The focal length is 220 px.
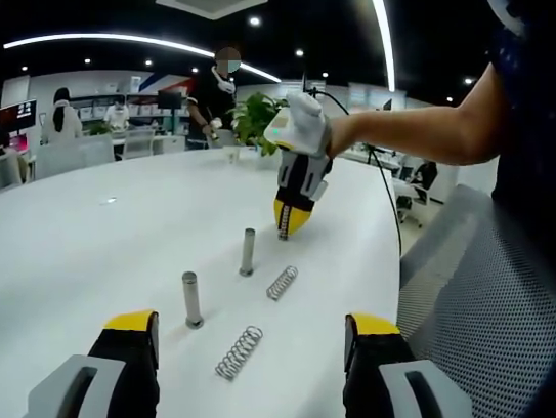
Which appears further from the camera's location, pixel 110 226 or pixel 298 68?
pixel 298 68

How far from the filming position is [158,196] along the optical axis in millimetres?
462

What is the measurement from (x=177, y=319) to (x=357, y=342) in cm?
16.2

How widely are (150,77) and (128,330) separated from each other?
16.969ft

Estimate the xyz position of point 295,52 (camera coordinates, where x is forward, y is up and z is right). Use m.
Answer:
(3.643, 3.238, 0.441)

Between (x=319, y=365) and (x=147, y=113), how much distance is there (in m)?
4.846

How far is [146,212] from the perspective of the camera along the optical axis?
37.1 cm

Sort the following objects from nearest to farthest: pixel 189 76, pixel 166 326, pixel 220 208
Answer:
1. pixel 166 326
2. pixel 220 208
3. pixel 189 76

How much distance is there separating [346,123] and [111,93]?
4.843m

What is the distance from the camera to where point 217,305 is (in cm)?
19.6

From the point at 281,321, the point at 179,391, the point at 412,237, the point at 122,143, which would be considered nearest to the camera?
the point at 179,391

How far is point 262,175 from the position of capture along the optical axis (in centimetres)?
78.0

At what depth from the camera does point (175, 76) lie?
388.5 centimetres

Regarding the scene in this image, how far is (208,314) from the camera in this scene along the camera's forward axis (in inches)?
7.20

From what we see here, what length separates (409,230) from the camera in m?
2.772

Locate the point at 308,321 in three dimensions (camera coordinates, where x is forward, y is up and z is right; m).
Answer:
(0.194, -0.111, 0.033)

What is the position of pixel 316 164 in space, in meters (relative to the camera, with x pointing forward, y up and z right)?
(0.296, 0.062, 0.055)

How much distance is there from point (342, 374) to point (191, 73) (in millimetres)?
5487

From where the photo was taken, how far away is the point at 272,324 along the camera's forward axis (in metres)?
0.185

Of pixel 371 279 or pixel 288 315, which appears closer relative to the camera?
pixel 288 315

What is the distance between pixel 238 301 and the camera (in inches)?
8.12

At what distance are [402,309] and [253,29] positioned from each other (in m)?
4.340

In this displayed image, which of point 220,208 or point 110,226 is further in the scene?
point 220,208
